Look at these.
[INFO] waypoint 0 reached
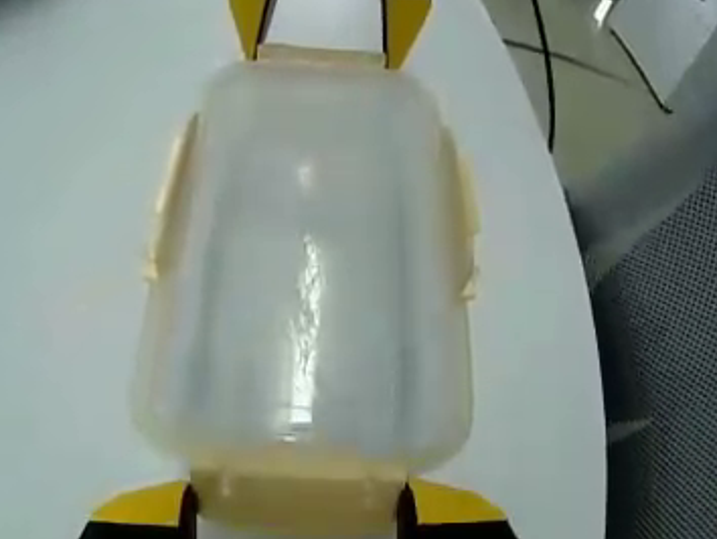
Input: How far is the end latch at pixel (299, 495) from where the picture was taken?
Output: 10.3 cm
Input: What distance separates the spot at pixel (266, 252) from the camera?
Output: 18.7 cm
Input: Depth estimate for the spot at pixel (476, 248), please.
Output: 25.2 cm
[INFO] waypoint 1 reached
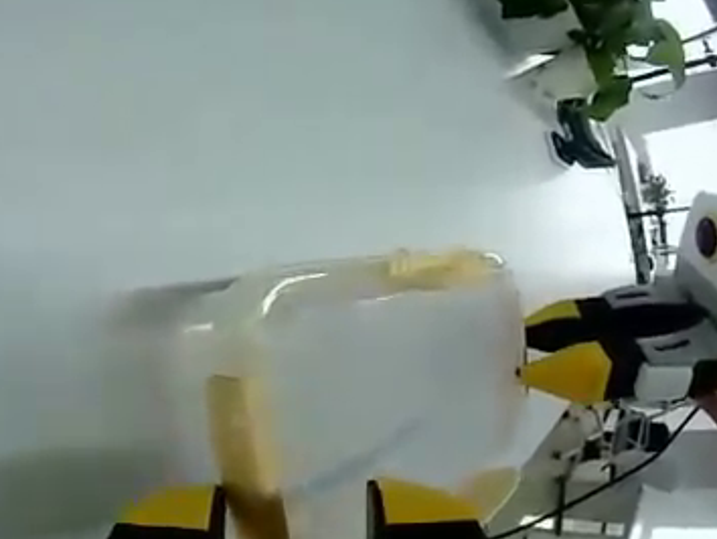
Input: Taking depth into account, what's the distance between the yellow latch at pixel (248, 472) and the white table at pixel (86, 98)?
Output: 15.4 cm
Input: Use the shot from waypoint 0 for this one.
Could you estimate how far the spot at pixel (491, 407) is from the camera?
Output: 21.0 cm
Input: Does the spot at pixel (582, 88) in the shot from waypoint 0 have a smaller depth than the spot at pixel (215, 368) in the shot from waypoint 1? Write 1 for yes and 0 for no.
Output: 0
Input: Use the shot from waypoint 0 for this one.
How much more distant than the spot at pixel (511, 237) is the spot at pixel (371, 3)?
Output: 10.7 cm
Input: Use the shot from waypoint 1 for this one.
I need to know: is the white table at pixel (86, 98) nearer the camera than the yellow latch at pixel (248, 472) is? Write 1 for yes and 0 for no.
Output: 0
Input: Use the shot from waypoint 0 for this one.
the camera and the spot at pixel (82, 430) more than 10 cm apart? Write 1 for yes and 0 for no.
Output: 1
